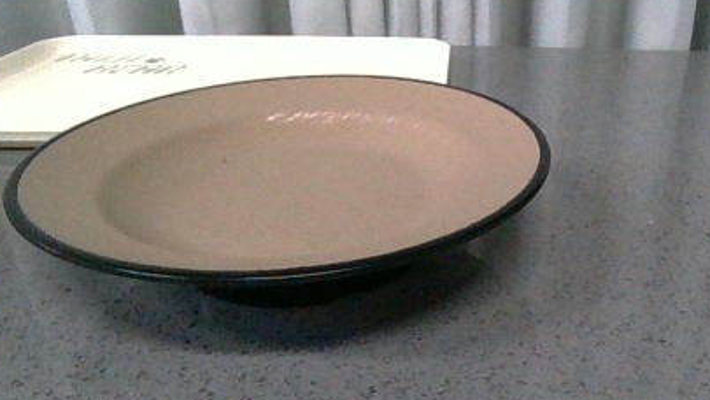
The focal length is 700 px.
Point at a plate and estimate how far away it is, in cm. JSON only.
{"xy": [258, 183], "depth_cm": 34.9}
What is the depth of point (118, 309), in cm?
28.3
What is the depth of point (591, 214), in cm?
36.3
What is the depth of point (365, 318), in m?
0.279
